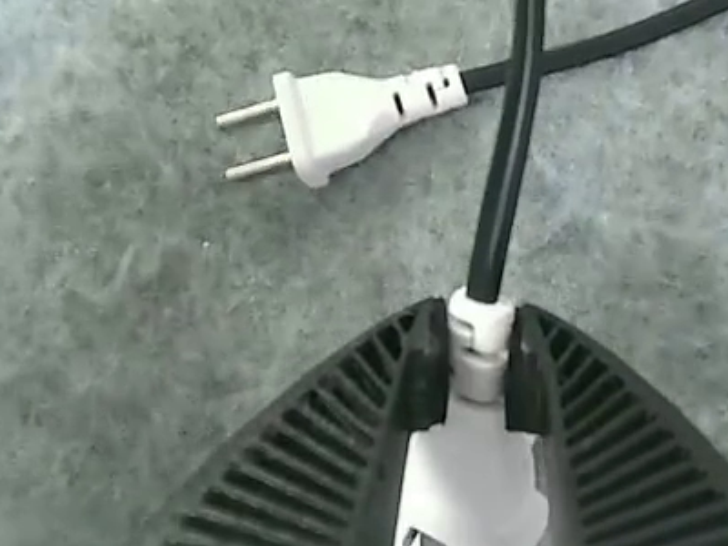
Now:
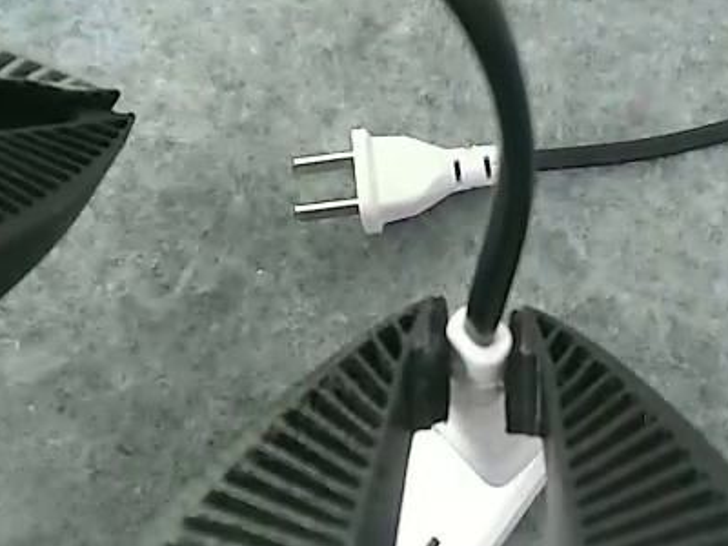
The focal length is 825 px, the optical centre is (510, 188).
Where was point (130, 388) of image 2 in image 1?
[91, 387]
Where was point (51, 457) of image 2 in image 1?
[26, 468]
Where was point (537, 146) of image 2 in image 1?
[489, 58]
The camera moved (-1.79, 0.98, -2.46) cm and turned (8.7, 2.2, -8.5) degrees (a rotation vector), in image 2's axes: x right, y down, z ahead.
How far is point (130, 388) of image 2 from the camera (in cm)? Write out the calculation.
Same point in image 1: (91, 387)
Lens distortion: small
Without the rotation = (91, 387) rotated by (-8.7, -2.2, 8.5) degrees = (-6, 459)
Shift in x = -6 - 130 = -136 px
Pixels from centre = -6 - 510 = -516 px
Depth = (focal length * move right - pixels from centre * move ahead) / shift = (825 * (-1.79) - (-516) * (-2.46)) / (-136) = (-1476.75 - 1269.36) / (-136) = -2746.11 / (-136) = 20.2 cm
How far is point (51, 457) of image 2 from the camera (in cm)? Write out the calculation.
Same point in image 1: (26, 468)
Lens distortion: small
Without the rotation = (26, 468) rotated by (-8.7, -2.2, 8.5) degrees = (-98, 539)
Shift in x = -98 - 51 = -149 px
Pixels from centre = -98 - 510 = -608 px
Depth = (focal length * move right - pixels from centre * move ahead) / shift = (825 * (-1.79) - (-608) * (-2.46)) / (-149) = (-1476.75 - 1495.68) / (-149) = -2972.43 / (-149) = 19.9 cm
